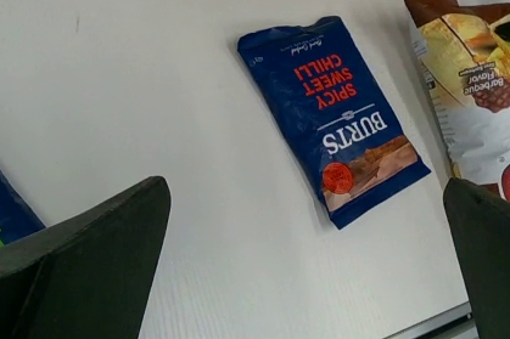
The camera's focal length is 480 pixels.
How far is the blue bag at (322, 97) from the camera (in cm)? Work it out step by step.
Real size ≈ 19.5 cm
Edge pixels: (282, 26), (382, 200)
Apparent size = √((382 - 282)² + (200 - 26)²) = 201 px
Depth = focal length · real size / apparent size = 480 · 19.5 / 201 = 46.6 cm
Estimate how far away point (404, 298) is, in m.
0.441
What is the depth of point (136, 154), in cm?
37.3
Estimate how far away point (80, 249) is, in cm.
9.1
